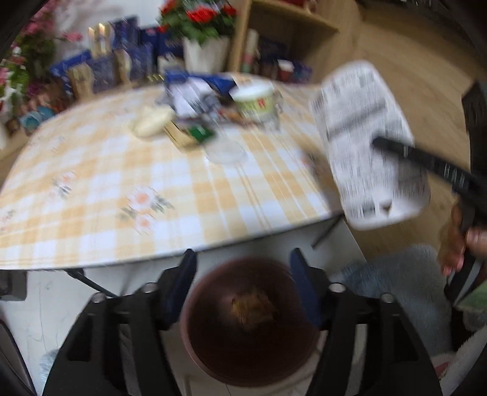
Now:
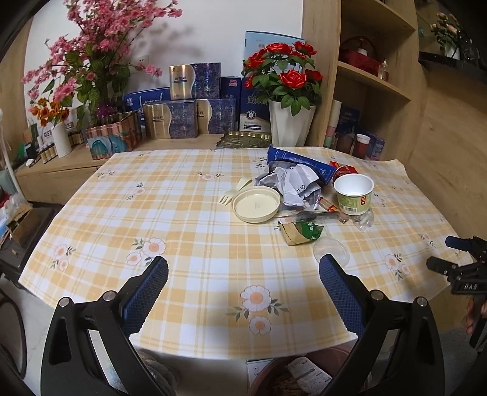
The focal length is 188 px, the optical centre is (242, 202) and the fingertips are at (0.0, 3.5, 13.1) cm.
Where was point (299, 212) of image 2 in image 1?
[195, 122]
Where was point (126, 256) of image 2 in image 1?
[46, 194]
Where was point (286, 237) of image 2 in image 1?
[174, 142]
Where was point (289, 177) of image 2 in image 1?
[183, 93]
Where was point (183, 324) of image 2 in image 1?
[81, 236]
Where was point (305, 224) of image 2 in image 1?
[194, 127]
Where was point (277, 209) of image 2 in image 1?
[169, 120]
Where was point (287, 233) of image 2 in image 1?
[174, 137]
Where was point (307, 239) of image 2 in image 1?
[196, 140]
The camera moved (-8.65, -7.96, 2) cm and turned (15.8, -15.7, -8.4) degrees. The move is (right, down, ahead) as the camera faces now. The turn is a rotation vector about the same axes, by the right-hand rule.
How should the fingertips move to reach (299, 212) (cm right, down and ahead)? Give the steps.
In image 1: (195, 122)
Lens distortion: too large to triangulate
Depth ≈ 33.1 cm
Right of the camera ≈ 10.5 cm
Down from the camera ≈ 1.8 cm
From the fingertips = (right, down, depth) - fingertips = (10.5, 1.8, 33.1) - (0.0, 3.5, 13.1) = (10.5, -1.7, 20.0) cm
Would the fingertips close on that exact spot? no
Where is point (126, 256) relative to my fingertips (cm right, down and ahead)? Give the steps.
In image 1: (46, 194)
Lens distortion: too large to triangulate
Depth ≈ 24.7 cm
Right of the camera ≈ -18.2 cm
Down from the camera ≈ 8.4 cm
From the fingertips = (right, down, depth) - fingertips = (-18.2, 8.4, 24.7) - (0.0, 3.5, 13.1) = (-18.2, 4.9, 11.6) cm
Would the fingertips close on that exact spot? no
